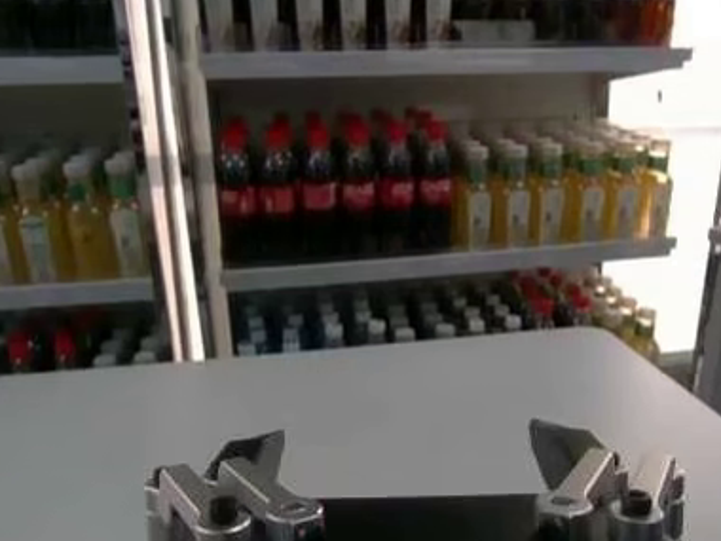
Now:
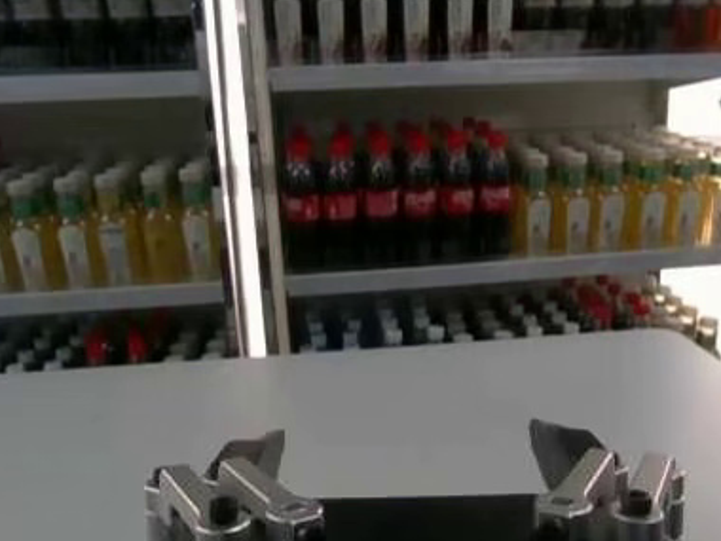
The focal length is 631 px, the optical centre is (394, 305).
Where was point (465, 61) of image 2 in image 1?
[404, 51]
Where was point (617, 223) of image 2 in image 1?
[557, 216]
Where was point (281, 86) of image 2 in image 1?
[216, 73]
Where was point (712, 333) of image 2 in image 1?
[650, 323]
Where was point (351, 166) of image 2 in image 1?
[288, 157]
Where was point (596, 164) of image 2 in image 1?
[536, 157]
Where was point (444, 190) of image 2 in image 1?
[384, 183]
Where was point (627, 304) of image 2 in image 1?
[568, 296]
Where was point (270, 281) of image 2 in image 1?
[205, 277]
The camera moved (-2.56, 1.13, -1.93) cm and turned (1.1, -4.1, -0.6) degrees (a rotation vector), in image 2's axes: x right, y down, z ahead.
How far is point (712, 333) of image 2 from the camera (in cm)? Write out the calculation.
Same point in image 1: (650, 323)
Lens distortion: small
With the camera's turn undone = (650, 323) rotated by (-1.1, 4.1, 0.6) degrees = (704, 339)
Disparity in x = 704 − 712 = -8 px, too small to triangulate
Depth ≈ 124.8 cm
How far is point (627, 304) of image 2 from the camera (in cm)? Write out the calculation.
Same point in image 1: (568, 296)
Lens distortion: small
With the camera's turn undone = (568, 296) rotated by (-1.1, 4.1, 0.6) degrees = (618, 310)
Disparity in x = 618 − 627 = -9 px, too small to triangulate
Depth ≈ 127.0 cm
